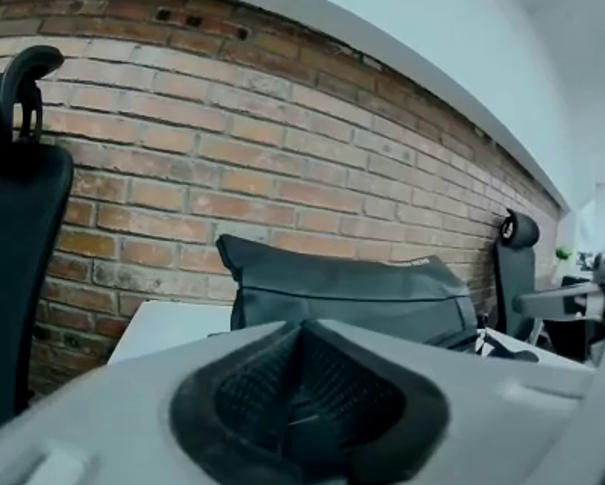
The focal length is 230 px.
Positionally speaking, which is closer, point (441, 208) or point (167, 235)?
point (167, 235)

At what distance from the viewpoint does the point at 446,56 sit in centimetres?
45.5

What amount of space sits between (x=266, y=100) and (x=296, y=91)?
80 millimetres

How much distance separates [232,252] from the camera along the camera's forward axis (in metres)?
0.17

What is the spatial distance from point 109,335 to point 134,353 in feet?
0.74

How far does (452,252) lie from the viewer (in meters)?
0.77

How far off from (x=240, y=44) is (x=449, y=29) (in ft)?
2.10

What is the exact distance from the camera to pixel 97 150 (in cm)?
33.6

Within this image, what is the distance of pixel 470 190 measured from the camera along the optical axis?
77.4cm

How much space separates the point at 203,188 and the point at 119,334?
0.37 metres

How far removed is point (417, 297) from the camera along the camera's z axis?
0.715 ft

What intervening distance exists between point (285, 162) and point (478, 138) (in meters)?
0.87

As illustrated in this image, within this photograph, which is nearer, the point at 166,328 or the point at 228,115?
the point at 166,328

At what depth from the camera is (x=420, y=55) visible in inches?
16.56

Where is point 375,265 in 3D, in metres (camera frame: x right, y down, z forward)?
(0.076, 0.025, 0.234)

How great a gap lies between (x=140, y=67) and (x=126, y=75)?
0.106 feet

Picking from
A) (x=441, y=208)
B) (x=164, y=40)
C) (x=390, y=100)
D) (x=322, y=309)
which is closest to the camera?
(x=322, y=309)

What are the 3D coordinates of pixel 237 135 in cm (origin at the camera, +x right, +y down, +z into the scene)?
(-13.8, -22.1, 43.5)

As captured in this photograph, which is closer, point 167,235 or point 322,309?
point 322,309

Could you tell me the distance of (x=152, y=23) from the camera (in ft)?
1.01

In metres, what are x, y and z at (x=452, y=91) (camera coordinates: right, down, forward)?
(0.462, -0.448, 0.530)

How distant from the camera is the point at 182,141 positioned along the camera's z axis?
397 mm

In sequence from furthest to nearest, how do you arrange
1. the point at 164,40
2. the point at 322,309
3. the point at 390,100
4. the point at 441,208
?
the point at 441,208, the point at 390,100, the point at 164,40, the point at 322,309
